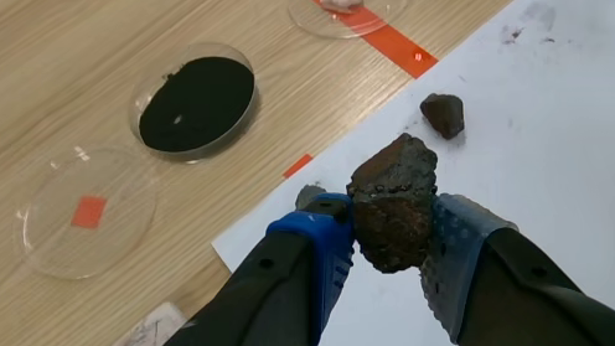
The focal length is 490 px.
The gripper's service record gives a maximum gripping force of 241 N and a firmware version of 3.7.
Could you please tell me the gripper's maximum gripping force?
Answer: The gripper's maximum gripping force is 241 N.
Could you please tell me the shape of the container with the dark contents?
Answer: It is round.
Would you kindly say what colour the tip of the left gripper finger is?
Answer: The tip of the left gripper finger is blue.
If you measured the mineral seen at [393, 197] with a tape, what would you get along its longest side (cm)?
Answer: roughly 3.5 cm
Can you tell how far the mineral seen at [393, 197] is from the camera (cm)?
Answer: roughly 12.3 cm
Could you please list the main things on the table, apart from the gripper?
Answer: Rocks, clear dishes, dark powder, white paper, red tape
